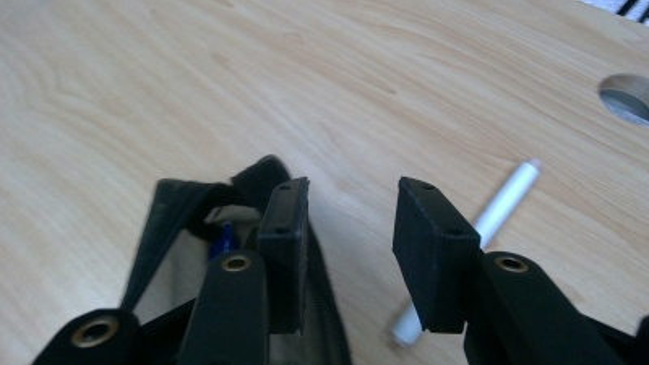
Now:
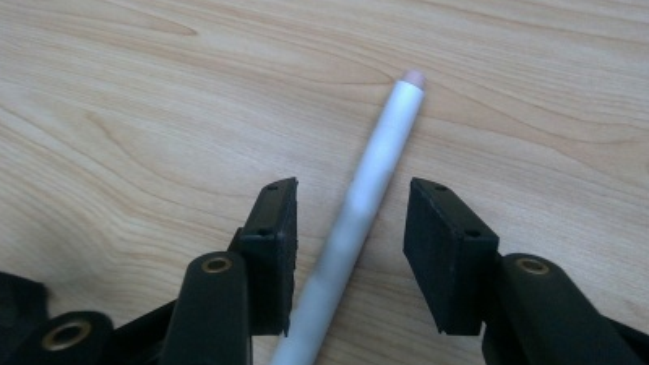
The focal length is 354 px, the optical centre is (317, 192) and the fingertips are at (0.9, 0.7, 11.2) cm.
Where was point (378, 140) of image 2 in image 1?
[504, 192]
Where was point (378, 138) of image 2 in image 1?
[504, 191]
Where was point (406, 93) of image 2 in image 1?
[528, 171]
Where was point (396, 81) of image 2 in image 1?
[522, 162]
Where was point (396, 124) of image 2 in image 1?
[518, 186]
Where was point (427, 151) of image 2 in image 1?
[531, 209]
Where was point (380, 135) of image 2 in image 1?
[506, 190]
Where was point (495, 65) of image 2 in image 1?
[588, 170]
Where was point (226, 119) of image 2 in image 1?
[407, 152]
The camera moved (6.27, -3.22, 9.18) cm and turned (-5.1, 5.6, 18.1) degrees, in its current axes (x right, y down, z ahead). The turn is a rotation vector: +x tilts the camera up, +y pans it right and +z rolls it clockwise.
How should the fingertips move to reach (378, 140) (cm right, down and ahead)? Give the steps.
Match in image 1: (504, 192)
Lens distortion: small
With the camera's turn undone = (504, 192) rotated by (5.1, -5.6, -18.1) degrees = (450, 111)
Disparity in x = 450 − 378 = 72 px
Pixels from centre = 450 − 317 = 133 px
Depth = (focal length × move right − pixels from centre × move ahead) / disparity = (354 × 6.27 − 133 × 9.18) / 72 = (2219.58 − 1220.94) / 72 = 998.64 / 72 = 13.9 cm
Right of the camera = (x − centre x) × depth / focal length = (378 − 317) × 13.9 / 354 = 2.4 cm
Down from the camera = (y − centre y) × depth / focal length = (140 − 192) × 13.9 / 354 = -2.0 cm
Offset = (right, down, depth) − fingertips = (2.4, -2.0, 13.9) − (0.9, 0.7, 11.2) = (1.5, -2.7, 2.7) cm
If I closed now, would that point be between the fingertips? no
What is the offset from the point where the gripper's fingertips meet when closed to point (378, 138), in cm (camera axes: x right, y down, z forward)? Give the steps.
Match in image 1: (504, 191)
Lens distortion: small
With the camera's turn undone = (504, 191) rotated by (5.1, -5.6, -18.1) degrees = (450, 110)
Disparity in x = 450 − 378 = 72 px
Pixels from centre = 450 − 317 = 133 px
Depth = (focal length × move right − pixels from centre × move ahead) / disparity = (354 × 6.27 − 133 × 9.18) / 72 = (2219.58 − 1220.94) / 72 = 998.64 / 72 = 13.9 cm
Right of the camera = (x − centre x) × depth / focal length = (378 − 317) × 13.9 / 354 = 2.4 cm
Down from the camera = (y − centre y) × depth / focal length = (138 − 192) × 13.9 / 354 = -2.1 cm
Offset = (right, down, depth) − fingertips = (2.4, -2.1, 13.9) − (0.9, 0.7, 11.2) = (1.5, -2.8, 2.7) cm
If I closed now, would that point be between the fingertips? no
